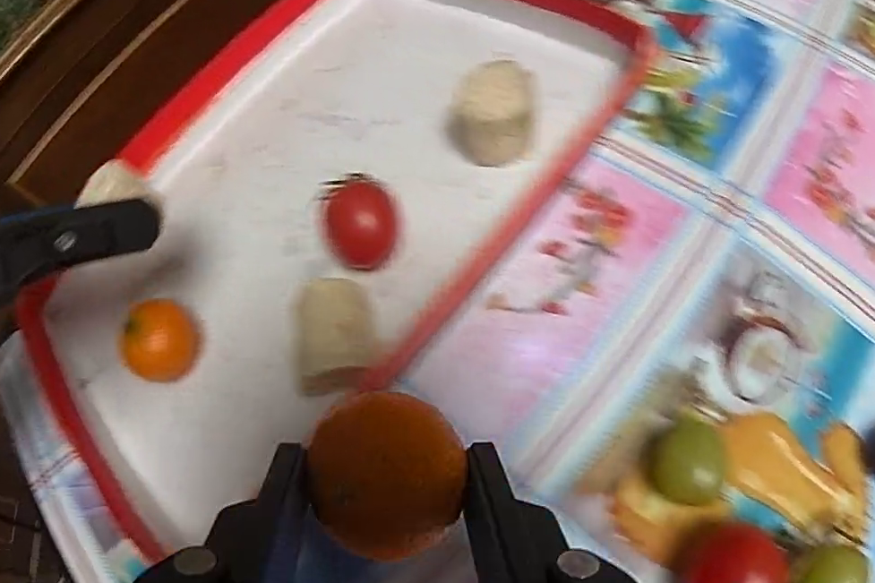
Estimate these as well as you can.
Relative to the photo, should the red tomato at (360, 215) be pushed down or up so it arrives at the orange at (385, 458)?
Down
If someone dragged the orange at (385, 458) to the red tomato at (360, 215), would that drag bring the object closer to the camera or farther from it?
Farther
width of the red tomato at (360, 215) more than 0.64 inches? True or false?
True
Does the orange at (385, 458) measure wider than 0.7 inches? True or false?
True
